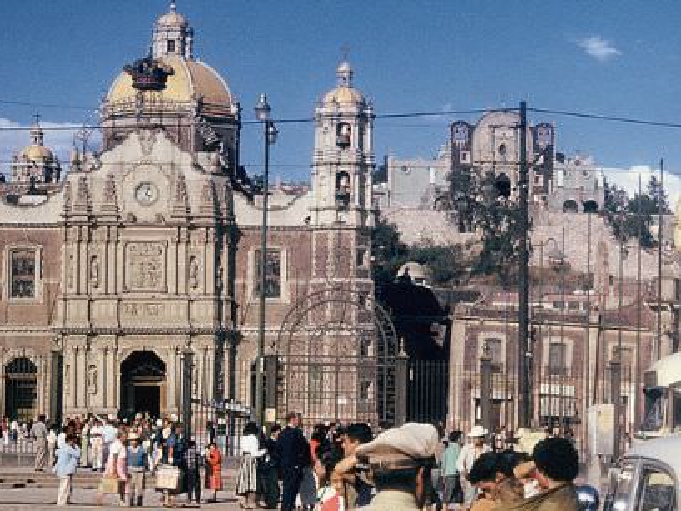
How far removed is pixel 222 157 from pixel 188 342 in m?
9.34

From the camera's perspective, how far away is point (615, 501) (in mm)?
7976

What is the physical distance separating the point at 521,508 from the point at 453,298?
62.3 meters

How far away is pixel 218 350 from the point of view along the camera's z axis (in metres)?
58.4

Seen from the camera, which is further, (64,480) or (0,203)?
(0,203)

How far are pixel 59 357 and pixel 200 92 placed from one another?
89.1ft

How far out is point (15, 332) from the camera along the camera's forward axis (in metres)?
60.3

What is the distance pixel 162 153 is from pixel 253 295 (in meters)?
6.86

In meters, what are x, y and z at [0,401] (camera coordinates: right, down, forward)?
(-13.78, 5.94, 59.71)

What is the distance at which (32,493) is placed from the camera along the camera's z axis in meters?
29.4

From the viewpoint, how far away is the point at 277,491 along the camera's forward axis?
26.2m

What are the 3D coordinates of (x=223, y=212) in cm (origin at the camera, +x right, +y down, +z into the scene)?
(-471, -175, 5932)

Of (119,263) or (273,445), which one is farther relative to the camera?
(119,263)

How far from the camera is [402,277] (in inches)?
2809

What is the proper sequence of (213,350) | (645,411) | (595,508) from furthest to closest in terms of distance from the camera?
(213,350) > (645,411) > (595,508)

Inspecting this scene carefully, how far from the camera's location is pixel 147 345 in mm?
58389

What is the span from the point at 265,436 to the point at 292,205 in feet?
113

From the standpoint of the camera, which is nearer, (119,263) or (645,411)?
(645,411)

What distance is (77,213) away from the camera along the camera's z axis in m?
59.2

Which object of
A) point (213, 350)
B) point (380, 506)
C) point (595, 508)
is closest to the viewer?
point (380, 506)

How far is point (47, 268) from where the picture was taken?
60.8m

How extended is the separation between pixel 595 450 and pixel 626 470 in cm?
2549

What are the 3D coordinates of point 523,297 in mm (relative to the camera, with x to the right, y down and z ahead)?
(3495, 794, 27922)
